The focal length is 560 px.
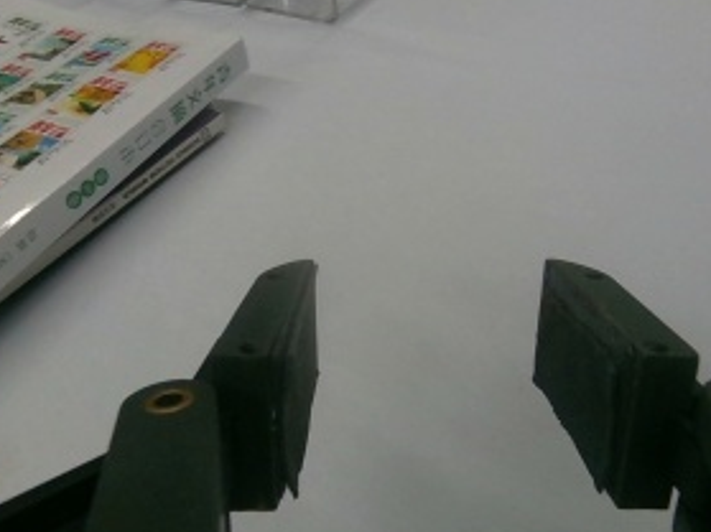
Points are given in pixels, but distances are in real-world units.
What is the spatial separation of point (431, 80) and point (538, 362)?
8.49 inches

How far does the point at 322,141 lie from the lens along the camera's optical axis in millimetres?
260

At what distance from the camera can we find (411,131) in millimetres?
256

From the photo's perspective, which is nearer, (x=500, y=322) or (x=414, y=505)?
(x=414, y=505)

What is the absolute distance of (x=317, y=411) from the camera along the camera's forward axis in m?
0.17

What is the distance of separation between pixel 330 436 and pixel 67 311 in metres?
0.12

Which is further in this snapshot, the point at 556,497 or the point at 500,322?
the point at 500,322

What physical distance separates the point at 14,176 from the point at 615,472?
22.6cm

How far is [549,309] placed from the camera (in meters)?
0.09

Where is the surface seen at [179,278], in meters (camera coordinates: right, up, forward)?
(-0.067, -0.005, 0.214)

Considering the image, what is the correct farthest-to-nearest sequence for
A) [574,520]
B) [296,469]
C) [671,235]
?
[671,235]
[574,520]
[296,469]

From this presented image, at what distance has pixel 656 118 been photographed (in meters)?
0.23

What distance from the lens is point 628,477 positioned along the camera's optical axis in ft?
0.24

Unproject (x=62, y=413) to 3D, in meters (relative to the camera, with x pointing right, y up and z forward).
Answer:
(-0.094, -0.048, 0.182)

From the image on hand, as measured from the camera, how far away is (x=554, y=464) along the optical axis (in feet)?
0.47

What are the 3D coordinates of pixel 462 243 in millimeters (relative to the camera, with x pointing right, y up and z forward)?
(40, 8, 203)

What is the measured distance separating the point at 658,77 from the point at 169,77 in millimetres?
226

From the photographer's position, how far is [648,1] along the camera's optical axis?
0.30 metres

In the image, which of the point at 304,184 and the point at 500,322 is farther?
the point at 304,184

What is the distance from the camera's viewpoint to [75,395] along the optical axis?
0.19 meters

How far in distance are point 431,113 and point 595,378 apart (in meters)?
0.20

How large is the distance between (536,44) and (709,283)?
0.17m

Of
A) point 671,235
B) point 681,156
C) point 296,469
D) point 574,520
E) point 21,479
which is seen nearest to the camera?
point 296,469
